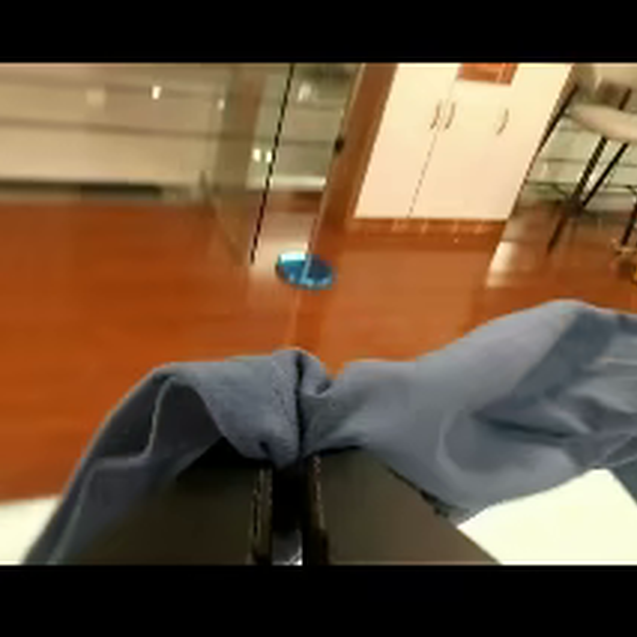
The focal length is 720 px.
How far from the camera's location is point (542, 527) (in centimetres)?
93.1

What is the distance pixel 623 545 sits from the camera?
937 mm

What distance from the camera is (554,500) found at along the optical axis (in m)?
0.975

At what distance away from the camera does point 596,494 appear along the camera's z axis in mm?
1005

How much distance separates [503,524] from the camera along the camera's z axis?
0.920m

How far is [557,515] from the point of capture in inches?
37.59

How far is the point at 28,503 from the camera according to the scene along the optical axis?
77.5 cm

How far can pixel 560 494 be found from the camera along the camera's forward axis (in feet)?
3.242

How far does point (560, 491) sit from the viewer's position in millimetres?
992
